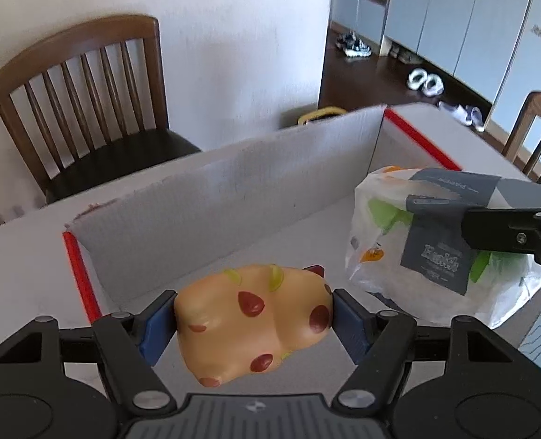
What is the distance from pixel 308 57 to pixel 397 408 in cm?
126.9

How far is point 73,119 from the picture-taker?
799 millimetres

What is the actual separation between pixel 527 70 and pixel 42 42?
7.003 ft

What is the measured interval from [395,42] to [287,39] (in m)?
1.57

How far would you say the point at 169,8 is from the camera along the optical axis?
78.5 centimetres

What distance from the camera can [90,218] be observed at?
0.644ft

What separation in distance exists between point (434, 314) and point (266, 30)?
105.9cm

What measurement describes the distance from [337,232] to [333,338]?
10.8 cm

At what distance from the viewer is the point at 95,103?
0.81 meters

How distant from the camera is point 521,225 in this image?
4.15 inches

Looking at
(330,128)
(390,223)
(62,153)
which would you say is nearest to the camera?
(390,223)

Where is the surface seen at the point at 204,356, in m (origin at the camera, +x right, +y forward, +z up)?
(-0.024, 0.119, -0.050)

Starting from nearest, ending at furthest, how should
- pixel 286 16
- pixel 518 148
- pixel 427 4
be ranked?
pixel 518 148 → pixel 286 16 → pixel 427 4

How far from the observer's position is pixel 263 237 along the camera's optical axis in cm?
32.3

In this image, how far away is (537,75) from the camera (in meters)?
1.35

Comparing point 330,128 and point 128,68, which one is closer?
point 330,128

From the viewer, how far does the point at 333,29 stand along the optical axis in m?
2.62

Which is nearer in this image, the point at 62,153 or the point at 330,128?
the point at 330,128

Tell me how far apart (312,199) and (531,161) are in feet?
2.48

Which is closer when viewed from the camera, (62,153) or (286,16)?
(62,153)

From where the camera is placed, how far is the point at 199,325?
0.388ft

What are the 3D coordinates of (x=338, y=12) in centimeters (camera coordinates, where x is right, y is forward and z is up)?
(58.4, 251.4, 171.3)

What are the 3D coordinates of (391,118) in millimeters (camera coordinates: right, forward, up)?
(108, 289, 89)
